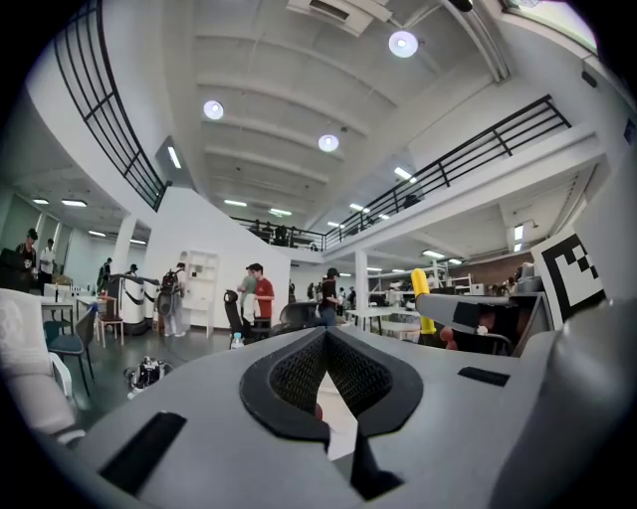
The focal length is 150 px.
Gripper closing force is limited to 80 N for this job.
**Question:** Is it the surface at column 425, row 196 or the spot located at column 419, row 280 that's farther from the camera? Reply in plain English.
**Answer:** The surface at column 425, row 196 is further away.

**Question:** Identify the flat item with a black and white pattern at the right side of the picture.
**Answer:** It is a square visual marker, like a printed fiducial tag.

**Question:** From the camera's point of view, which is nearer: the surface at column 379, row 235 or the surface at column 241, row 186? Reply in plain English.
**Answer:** The surface at column 379, row 235 is closer.

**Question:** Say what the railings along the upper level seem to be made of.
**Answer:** Black metal

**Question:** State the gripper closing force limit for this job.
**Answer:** 80 N

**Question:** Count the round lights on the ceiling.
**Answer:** Three

